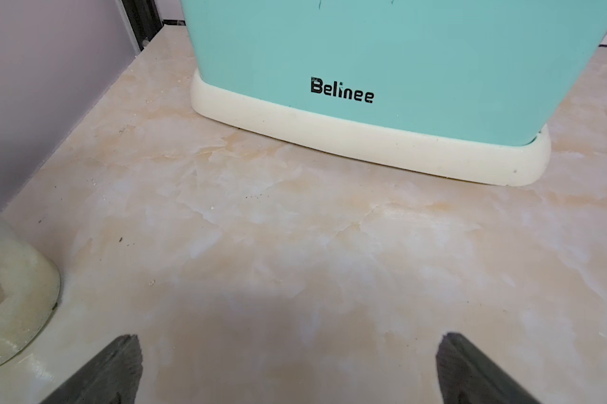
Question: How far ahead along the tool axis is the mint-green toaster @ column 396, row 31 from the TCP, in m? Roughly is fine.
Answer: ~0.12 meters.

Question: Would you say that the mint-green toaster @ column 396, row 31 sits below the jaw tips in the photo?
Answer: No.

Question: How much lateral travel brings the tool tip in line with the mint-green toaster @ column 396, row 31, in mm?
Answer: 61 millimeters to the right.

